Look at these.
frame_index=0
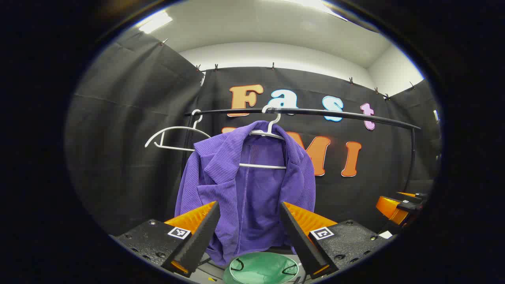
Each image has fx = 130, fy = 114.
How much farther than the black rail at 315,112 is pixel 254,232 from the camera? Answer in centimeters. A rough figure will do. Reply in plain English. Seen from the camera, pixel 254,232 lies further off than the black rail at 315,112 by about 7 cm.
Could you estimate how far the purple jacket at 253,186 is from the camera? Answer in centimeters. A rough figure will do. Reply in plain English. The camera's distance to the purple jacket at 253,186 comes out to 36 cm.
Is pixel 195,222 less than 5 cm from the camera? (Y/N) N
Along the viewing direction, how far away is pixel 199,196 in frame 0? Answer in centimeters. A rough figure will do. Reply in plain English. Pixel 199,196 in frame 0 lies at roughly 24 cm from the camera.
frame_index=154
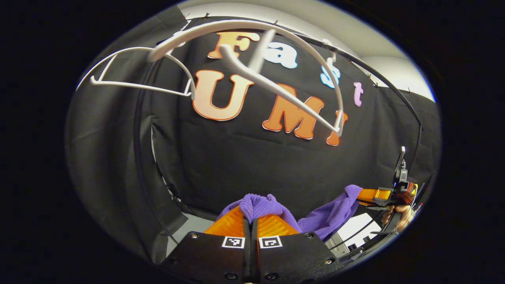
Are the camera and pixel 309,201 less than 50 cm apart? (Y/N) N
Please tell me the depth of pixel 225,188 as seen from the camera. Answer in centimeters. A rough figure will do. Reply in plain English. The estimated depth of pixel 225,188 from the camera is 83 cm.
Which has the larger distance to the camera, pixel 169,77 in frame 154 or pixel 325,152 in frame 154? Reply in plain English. Between pixel 325,152 in frame 154 and pixel 169,77 in frame 154, the one that lies farther from the camera is pixel 325,152 in frame 154.
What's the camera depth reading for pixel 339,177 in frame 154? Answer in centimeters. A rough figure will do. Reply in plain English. The camera is separated from pixel 339,177 in frame 154 by 85 cm.
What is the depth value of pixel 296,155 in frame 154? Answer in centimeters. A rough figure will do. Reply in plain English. Pixel 296,155 in frame 154 is at a depth of 78 cm.
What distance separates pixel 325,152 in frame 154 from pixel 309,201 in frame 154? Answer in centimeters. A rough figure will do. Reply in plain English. Taking depth into account, pixel 325,152 in frame 154 and pixel 309,201 in frame 154 are 55 cm apart.
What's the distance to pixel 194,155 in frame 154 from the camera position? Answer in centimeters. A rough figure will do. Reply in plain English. The camera sees pixel 194,155 in frame 154 at a depth of 73 cm.
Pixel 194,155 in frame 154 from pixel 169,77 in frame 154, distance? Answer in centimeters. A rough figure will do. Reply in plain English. The actual distance between pixel 194,155 in frame 154 and pixel 169,77 in frame 154 is close to 57 cm.
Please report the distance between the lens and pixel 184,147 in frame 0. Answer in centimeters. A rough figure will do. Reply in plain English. Looking through the camera, pixel 184,147 in frame 0 is about 47 cm away.
